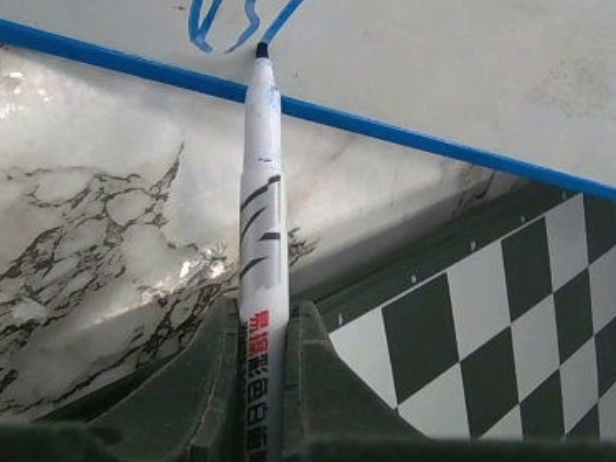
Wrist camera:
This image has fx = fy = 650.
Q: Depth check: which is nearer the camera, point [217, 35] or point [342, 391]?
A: point [342, 391]
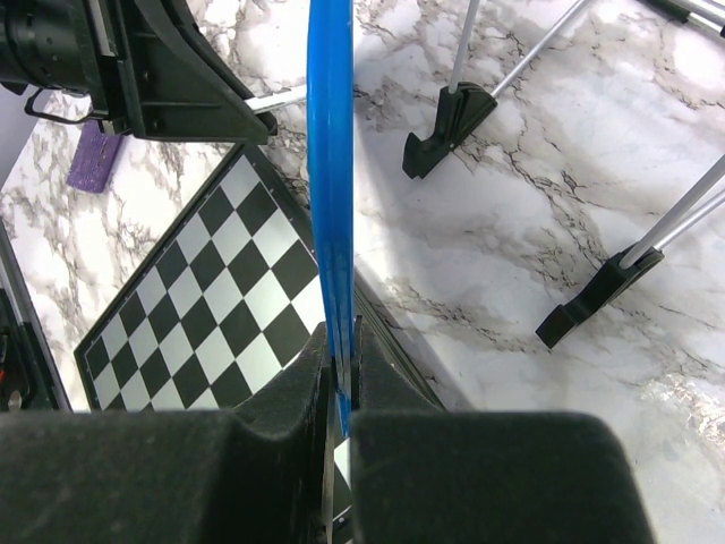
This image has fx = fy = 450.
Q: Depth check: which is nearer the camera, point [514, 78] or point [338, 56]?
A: point [338, 56]
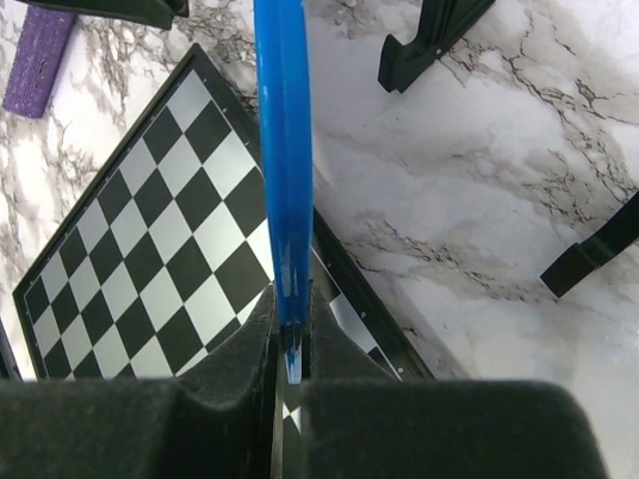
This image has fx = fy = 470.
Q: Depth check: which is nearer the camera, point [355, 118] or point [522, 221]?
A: point [522, 221]
